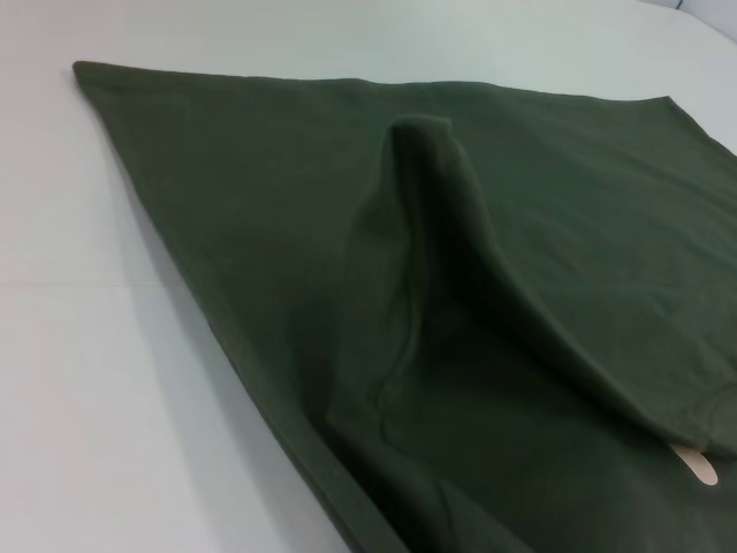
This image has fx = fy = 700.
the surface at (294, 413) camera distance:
25 centimetres
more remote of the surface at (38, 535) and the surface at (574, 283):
the surface at (574, 283)
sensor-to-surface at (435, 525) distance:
23 centimetres
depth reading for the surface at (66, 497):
21 centimetres
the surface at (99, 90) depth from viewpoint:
39 centimetres
